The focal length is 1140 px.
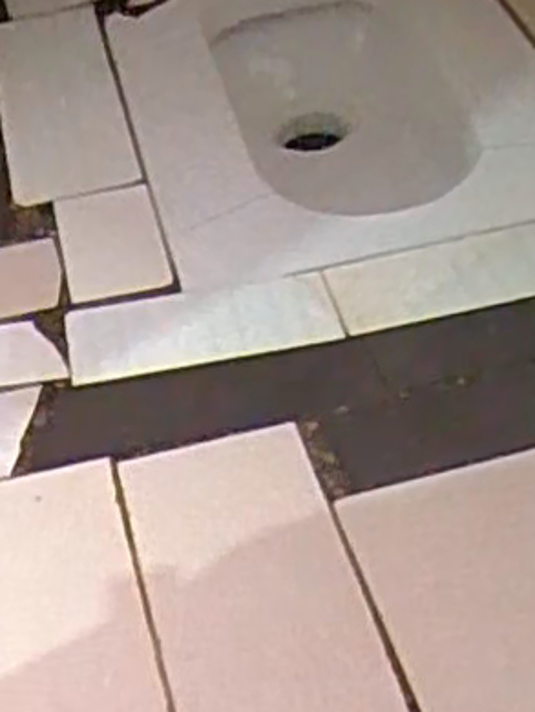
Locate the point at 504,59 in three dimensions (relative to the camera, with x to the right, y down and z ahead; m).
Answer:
(0.275, -0.342, 1.369)

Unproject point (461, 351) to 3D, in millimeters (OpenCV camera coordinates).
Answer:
(148, -3, 882)

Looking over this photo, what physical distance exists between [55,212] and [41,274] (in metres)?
0.082

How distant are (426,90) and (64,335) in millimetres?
650

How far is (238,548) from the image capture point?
2.439 ft

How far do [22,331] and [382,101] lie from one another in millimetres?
632

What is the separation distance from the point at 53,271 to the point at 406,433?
0.390 meters

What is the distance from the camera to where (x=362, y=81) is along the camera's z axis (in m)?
1.380

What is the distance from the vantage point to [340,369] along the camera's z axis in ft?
2.883

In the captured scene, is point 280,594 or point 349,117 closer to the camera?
point 280,594

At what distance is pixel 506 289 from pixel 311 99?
0.535 metres

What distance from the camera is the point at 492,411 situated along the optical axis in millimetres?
821

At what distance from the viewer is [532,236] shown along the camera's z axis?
97.2 cm

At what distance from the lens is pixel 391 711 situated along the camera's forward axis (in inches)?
25.50

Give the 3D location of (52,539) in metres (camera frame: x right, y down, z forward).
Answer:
(-0.146, 0.124, 0.764)

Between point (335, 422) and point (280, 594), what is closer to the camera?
point (280, 594)

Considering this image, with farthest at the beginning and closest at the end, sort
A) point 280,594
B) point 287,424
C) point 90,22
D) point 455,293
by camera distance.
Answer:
point 90,22, point 455,293, point 287,424, point 280,594

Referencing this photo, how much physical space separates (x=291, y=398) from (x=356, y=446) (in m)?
0.075

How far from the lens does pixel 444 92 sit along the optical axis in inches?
54.82

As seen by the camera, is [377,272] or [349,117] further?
[349,117]

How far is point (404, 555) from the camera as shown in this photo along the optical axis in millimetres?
736

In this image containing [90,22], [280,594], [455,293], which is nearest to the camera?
[280,594]

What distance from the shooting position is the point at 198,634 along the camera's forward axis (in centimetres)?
69.5
